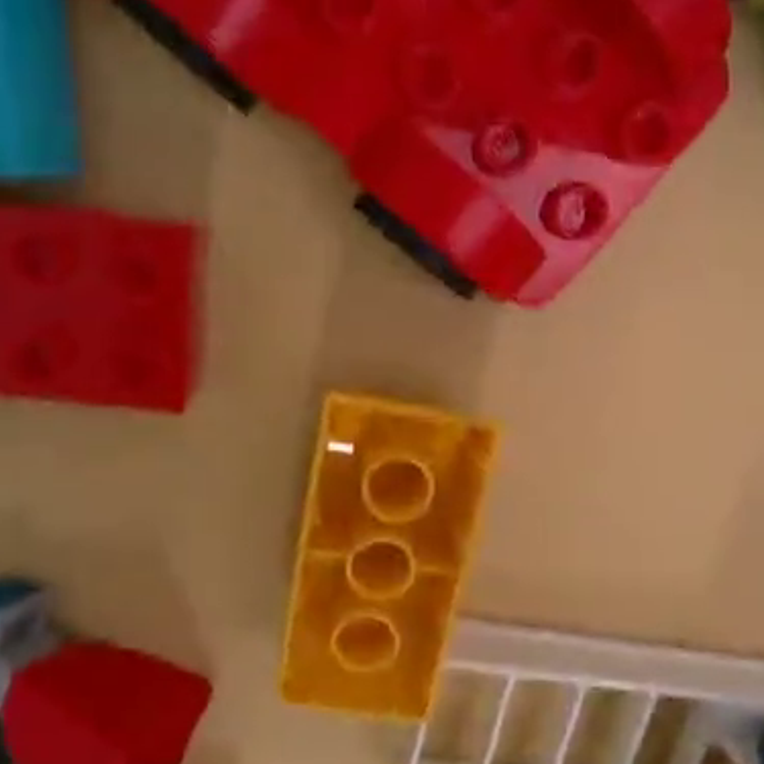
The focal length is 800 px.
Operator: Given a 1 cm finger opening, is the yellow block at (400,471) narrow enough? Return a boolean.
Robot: False
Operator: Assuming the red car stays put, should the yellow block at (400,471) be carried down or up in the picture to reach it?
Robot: Up
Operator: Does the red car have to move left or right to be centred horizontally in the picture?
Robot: Left
